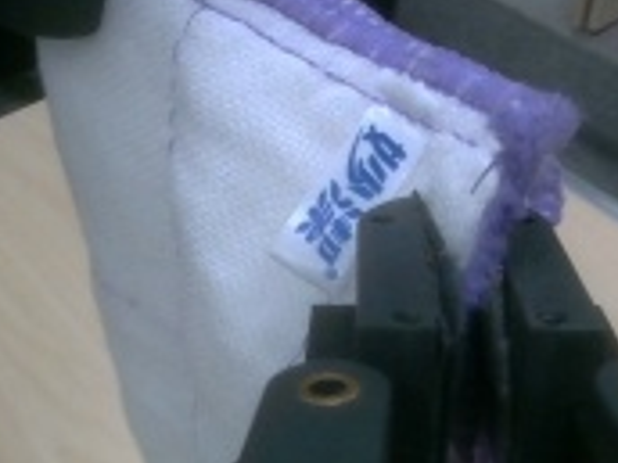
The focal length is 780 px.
The z-distance from the camera to the spot at (224, 44) is 12.1 cm.
Comparing the spot at (185, 26) and the spot at (605, 235), the smaller distance from the camera belongs to the spot at (185, 26).
The distance from the camera to the spot at (504, 8) is 182.6 cm.
From where the picture was taken, the spot at (274, 145) is about 11.5 cm away.
